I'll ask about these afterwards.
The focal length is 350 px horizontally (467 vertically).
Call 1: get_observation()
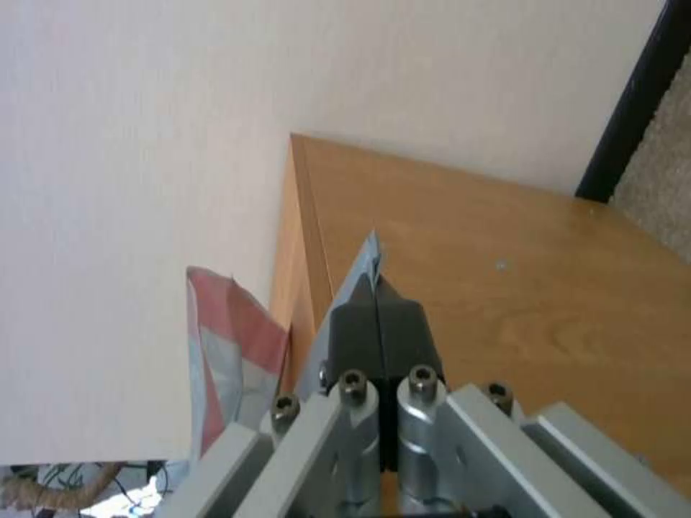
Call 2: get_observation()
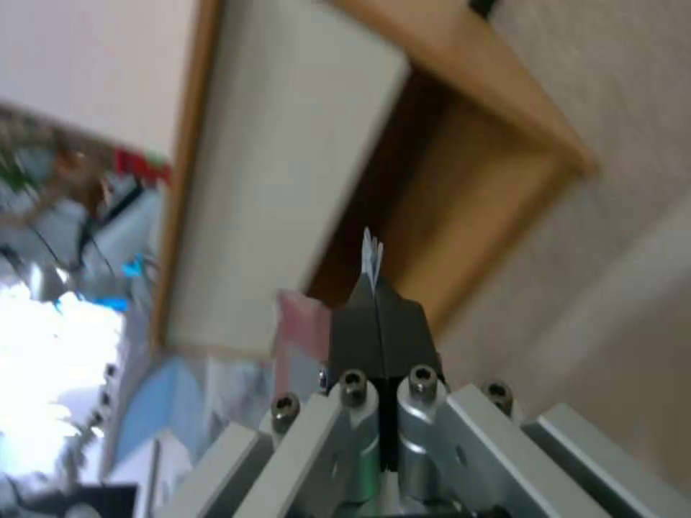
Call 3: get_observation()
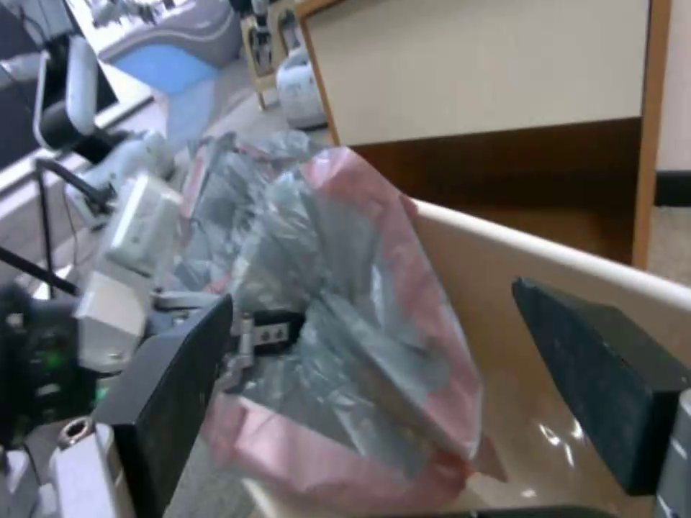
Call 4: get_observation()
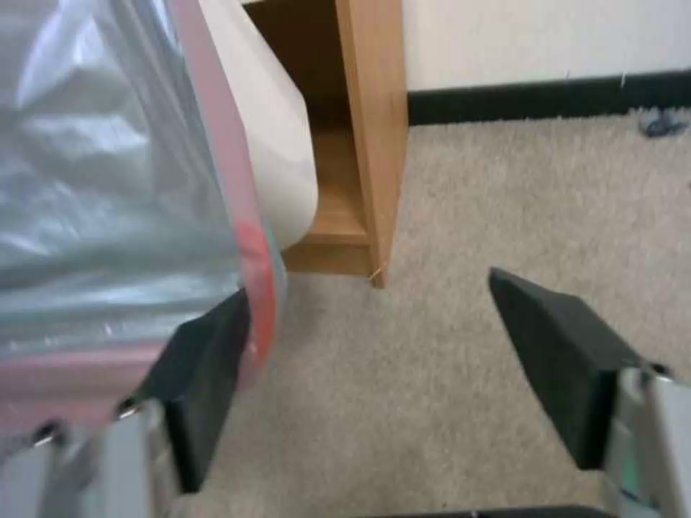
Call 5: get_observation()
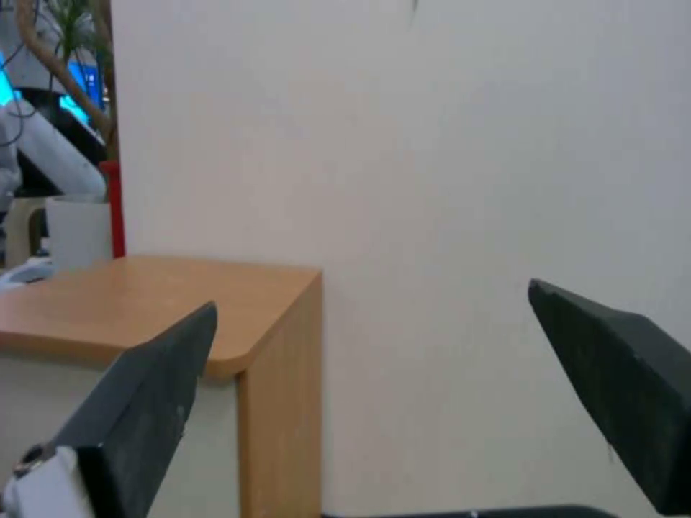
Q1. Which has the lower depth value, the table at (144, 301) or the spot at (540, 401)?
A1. table at (144, 301)

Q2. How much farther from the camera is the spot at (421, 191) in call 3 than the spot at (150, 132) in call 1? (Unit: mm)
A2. 449

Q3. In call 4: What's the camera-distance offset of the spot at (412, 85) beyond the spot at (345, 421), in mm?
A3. 280

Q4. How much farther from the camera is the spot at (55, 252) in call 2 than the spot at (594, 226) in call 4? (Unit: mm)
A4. 1025

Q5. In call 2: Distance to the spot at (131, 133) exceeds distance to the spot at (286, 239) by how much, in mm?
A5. 229

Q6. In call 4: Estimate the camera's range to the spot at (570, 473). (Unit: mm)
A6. 318

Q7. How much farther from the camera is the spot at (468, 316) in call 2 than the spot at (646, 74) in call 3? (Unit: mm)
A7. 248

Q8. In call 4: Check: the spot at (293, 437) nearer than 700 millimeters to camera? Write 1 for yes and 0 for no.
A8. 1

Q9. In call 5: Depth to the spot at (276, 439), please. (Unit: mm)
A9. 430

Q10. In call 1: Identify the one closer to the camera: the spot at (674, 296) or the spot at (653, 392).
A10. spot at (653, 392)

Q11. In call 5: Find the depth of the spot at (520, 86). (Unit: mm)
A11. 557

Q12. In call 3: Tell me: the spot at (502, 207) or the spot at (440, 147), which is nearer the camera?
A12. spot at (502, 207)

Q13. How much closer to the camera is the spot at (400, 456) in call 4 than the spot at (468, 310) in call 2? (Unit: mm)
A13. 209

